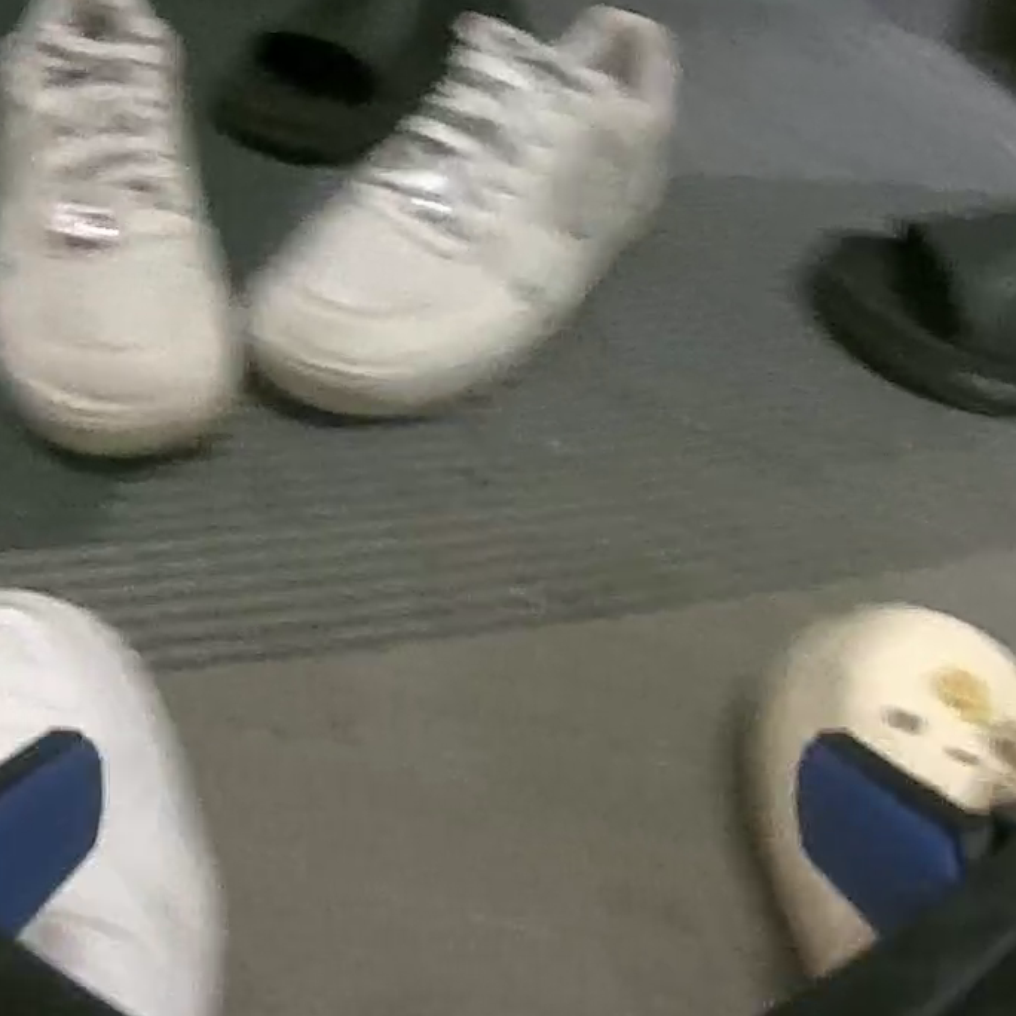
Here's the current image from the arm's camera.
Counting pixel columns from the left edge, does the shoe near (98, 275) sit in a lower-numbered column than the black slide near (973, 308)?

Yes

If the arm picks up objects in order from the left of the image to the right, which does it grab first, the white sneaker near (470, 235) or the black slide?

The white sneaker

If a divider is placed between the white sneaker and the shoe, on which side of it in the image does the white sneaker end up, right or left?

Right

